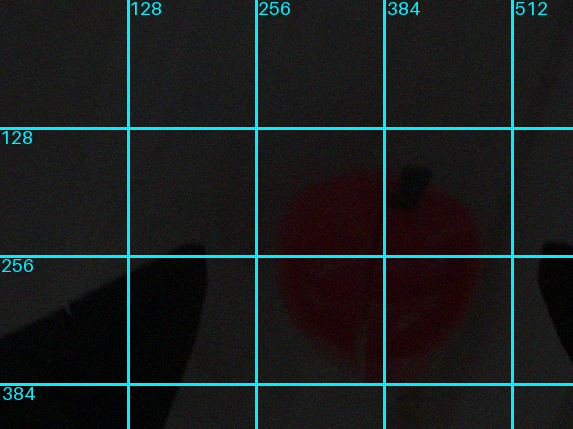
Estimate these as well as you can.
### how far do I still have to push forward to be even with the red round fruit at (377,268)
Only counting the approach direction, the red round fruit at (377,268) is forward of the fingertip plane by 8mm.

